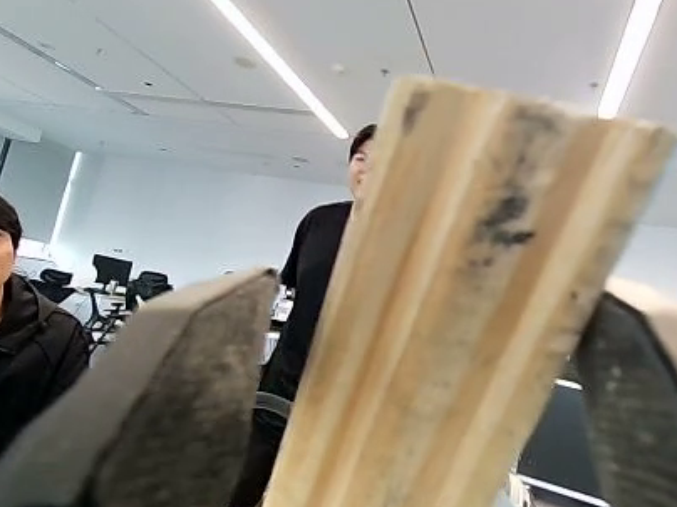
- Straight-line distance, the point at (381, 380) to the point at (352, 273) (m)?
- 0.019 m
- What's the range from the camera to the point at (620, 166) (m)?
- 0.067 m
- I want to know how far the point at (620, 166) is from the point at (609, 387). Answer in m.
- 0.034 m
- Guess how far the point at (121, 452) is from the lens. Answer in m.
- 0.059 m
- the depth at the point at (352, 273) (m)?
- 0.083 m
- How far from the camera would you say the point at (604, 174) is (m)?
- 0.067 m
